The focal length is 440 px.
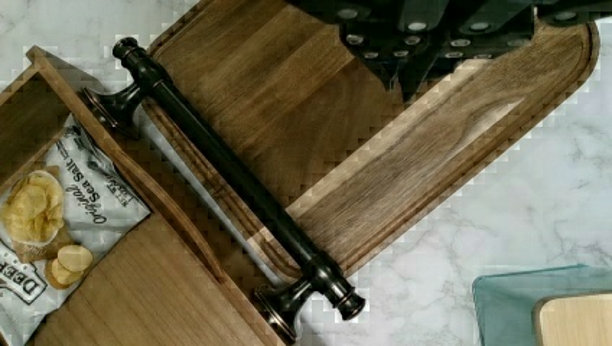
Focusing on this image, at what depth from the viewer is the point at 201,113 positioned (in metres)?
0.455

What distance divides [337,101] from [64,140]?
0.254 meters

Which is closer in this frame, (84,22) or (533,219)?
(533,219)

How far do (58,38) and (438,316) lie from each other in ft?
1.612

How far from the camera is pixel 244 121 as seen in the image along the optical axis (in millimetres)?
452

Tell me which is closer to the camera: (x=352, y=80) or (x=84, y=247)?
(x=84, y=247)

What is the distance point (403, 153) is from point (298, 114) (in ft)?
0.366

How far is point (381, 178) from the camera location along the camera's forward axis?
434 mm

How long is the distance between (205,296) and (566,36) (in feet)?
1.395

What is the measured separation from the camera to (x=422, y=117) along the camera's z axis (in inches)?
17.18

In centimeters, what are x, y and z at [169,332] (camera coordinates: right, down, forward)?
(-13.4, 15.3, 41.7)

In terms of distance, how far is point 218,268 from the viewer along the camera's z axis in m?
0.340

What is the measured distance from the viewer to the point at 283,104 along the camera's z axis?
450mm

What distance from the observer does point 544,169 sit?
0.430 meters

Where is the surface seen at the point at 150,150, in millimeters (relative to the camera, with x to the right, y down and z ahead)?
(-158, -17, 435)

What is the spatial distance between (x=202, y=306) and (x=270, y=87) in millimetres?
223

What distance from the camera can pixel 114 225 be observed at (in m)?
0.402

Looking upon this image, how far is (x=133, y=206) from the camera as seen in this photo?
15.68 inches

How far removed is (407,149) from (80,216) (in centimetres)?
30.4

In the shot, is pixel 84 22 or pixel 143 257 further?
pixel 84 22

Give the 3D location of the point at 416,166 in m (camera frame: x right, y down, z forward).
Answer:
(0.101, -0.002, 0.432)
